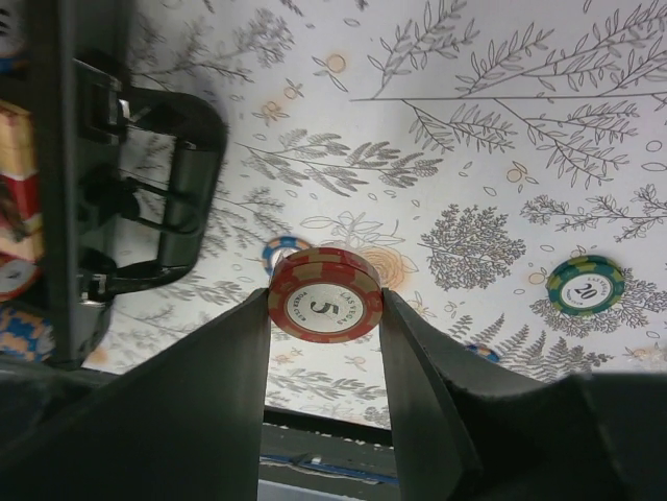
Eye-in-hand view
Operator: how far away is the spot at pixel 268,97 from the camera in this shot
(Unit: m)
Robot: 0.210 m.
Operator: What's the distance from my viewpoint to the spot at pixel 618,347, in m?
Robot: 0.268 m.
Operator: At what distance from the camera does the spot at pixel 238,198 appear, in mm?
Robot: 251 mm.
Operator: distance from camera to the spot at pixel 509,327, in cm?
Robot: 27.4 cm.
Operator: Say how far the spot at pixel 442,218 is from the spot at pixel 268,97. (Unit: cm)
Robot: 11.6 cm.
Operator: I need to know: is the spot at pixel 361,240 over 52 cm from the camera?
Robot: No.
